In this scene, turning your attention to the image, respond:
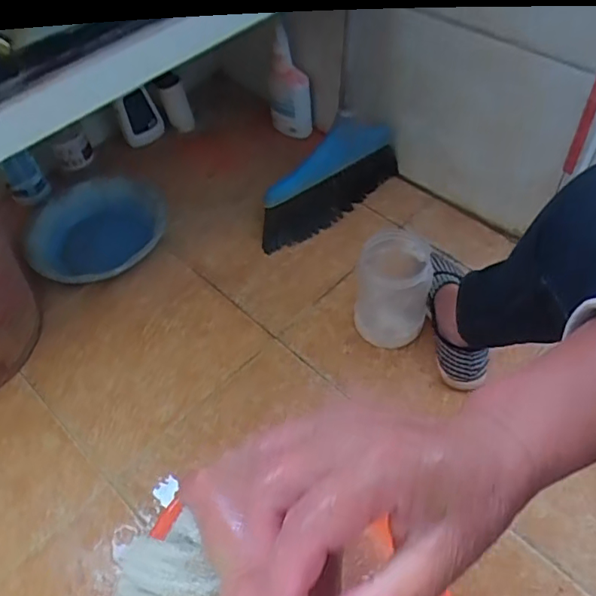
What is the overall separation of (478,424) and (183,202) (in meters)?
0.85

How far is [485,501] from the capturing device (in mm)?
205

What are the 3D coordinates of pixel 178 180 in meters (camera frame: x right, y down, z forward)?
(-0.224, -0.220, 1.024)

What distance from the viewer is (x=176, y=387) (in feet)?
2.56

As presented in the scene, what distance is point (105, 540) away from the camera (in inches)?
26.05

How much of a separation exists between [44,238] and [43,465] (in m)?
0.42

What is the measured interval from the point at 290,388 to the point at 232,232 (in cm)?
30.2

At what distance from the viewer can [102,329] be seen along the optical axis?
0.84 m

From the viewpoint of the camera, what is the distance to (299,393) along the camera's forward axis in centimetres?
77.7

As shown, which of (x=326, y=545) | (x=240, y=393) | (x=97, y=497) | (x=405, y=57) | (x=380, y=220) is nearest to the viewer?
(x=326, y=545)

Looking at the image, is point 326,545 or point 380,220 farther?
point 380,220

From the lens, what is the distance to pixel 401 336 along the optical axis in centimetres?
79.0

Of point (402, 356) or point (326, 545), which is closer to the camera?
point (326, 545)

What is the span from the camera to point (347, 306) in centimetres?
84.4

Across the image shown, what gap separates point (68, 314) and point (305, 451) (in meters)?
0.73

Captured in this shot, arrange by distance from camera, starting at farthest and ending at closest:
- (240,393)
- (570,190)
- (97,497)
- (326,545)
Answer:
(240,393) > (97,497) > (570,190) > (326,545)

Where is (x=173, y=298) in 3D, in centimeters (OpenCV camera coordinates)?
(-19.8, 0.1, 86.7)

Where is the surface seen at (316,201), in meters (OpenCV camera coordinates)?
(0.031, -0.162, 0.911)

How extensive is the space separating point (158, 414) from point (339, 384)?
0.835 feet

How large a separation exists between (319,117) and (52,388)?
62.3 cm

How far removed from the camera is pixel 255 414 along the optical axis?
2.439 feet

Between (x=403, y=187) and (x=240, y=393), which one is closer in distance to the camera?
(x=240, y=393)

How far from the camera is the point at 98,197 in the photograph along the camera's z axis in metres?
0.96
